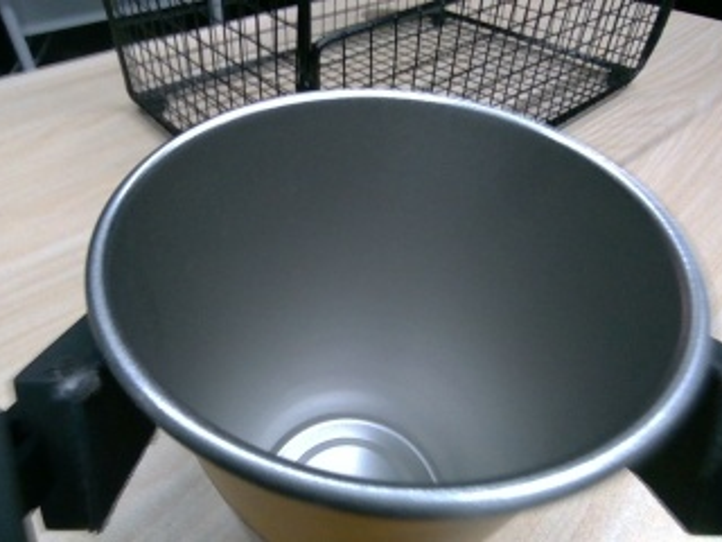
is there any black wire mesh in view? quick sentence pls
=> Yes, there's black wire mesh at the top of the view.
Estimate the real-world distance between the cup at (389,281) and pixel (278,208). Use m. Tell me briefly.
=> 0.040 metres or so.
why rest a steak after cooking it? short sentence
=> Resting lets the juices redistribute so the meat stays moist when cut.
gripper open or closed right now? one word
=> Open
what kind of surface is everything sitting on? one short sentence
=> It's a light wood-grain tabletop.
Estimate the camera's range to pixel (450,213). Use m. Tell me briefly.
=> It's roughly 0.118 metres from the lens.
